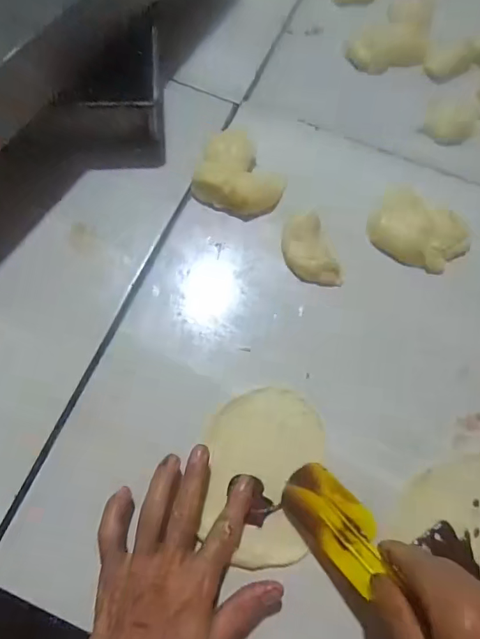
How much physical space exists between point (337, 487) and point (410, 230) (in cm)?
24.2

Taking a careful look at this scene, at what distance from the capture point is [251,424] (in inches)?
15.05

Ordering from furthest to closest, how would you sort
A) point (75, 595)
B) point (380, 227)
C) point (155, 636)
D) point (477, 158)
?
point (477, 158) > point (380, 227) > point (75, 595) > point (155, 636)

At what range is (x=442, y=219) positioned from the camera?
0.430 m

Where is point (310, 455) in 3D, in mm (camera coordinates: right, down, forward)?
(58, 111, 379)

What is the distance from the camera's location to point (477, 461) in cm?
37.8

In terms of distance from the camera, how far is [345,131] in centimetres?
48.8

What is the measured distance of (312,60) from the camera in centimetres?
51.3

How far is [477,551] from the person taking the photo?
14.04 inches

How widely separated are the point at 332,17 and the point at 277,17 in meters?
0.063

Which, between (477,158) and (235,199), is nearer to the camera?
(235,199)

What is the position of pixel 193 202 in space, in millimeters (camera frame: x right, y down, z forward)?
(-45, -113, 446)

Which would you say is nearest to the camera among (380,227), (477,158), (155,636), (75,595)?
(155,636)

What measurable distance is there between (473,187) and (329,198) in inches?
5.78

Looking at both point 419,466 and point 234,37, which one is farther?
point 234,37

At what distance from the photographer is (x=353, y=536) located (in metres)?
0.317

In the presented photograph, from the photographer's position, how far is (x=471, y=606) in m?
0.235

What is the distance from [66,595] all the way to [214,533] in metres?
0.129

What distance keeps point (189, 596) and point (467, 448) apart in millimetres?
246

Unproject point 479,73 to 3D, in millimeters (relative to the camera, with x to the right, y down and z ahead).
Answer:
(261, -269, 504)

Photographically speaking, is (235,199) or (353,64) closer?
(235,199)

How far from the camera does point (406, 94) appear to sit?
1.634 feet

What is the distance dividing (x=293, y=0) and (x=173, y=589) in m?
0.623
